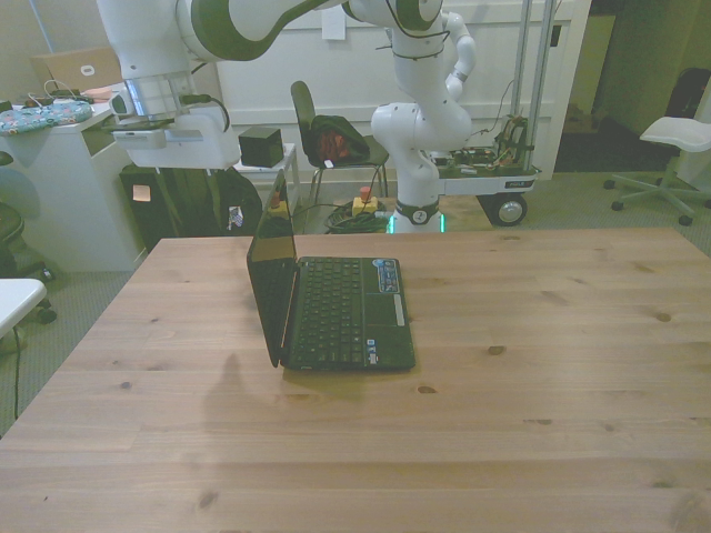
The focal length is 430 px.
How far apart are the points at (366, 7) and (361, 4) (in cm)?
1.2
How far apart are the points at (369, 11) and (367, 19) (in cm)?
2.8
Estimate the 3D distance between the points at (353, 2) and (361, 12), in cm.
2.3
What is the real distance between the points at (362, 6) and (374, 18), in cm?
3.1
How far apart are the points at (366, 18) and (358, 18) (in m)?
0.030
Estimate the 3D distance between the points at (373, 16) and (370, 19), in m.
0.015
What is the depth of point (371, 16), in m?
0.820
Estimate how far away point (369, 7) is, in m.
0.806
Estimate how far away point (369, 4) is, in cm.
80.2
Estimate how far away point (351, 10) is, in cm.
84.7
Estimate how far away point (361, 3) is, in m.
0.814
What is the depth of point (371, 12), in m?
0.812
